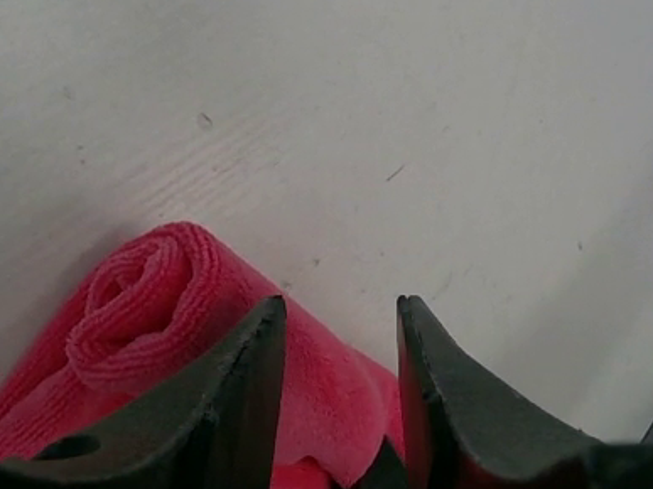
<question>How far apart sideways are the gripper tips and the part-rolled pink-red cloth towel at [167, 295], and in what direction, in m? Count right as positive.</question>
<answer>-0.041</answer>
